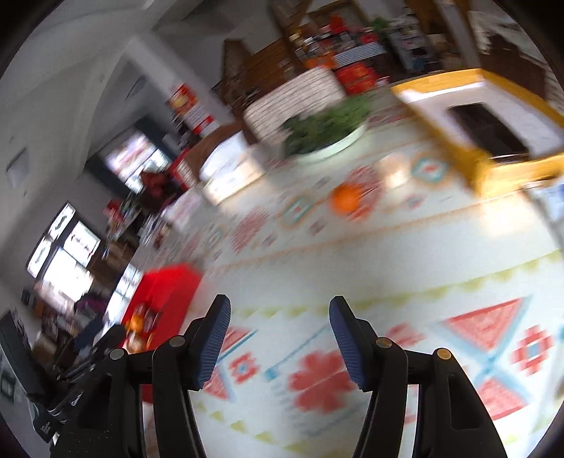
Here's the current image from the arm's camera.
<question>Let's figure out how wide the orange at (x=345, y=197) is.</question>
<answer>Around 34 millimetres</answer>
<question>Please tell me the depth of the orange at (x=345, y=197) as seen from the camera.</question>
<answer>Around 215 millimetres</answer>
